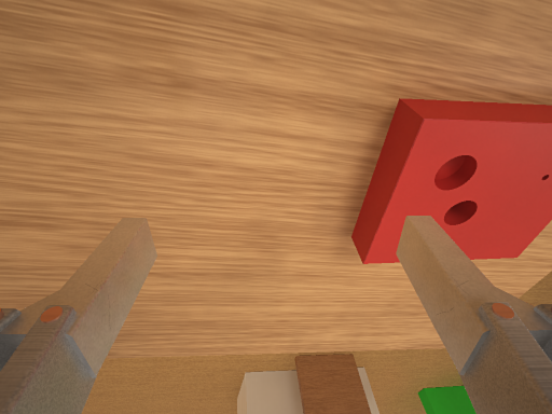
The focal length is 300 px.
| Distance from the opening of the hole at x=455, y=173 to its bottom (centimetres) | 1.2 centimetres |
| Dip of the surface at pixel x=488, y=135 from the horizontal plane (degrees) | 0° |
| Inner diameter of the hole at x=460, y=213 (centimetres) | 2.2 centimetres |
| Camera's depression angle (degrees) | 49° |
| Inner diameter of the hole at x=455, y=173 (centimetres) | 2.5 centimetres |
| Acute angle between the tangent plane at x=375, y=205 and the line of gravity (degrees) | 0° |
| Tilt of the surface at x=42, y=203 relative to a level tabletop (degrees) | 0° |
